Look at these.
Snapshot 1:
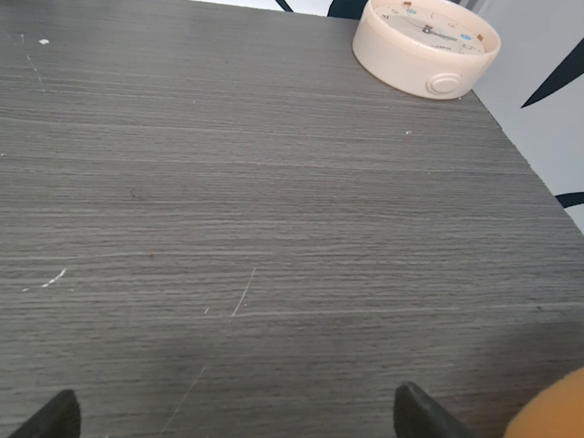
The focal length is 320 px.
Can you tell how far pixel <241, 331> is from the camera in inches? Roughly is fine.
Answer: roughly 6 inches
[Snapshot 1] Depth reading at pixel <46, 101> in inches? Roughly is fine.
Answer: roughly 8 inches
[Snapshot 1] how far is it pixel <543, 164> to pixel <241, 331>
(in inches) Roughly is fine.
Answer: roughly 13 inches
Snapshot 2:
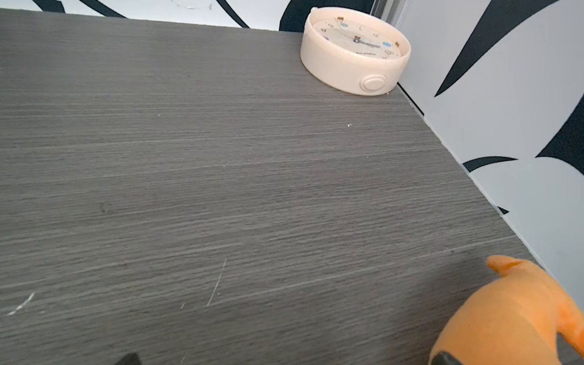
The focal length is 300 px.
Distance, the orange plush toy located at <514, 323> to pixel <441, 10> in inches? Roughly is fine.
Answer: roughly 14 inches
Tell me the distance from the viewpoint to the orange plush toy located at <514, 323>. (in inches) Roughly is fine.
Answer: roughly 5 inches
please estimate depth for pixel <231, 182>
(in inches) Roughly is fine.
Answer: roughly 8 inches
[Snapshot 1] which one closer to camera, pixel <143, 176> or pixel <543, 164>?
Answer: pixel <143, 176>
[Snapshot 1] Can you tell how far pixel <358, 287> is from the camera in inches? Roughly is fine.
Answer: roughly 7 inches
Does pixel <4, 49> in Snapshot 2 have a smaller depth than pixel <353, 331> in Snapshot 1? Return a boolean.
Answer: false
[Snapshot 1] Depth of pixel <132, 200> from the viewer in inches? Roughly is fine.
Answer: roughly 7 inches
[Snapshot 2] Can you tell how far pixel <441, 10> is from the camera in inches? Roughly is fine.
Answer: roughly 14 inches
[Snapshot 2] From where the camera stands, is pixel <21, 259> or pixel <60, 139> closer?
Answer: pixel <21, 259>
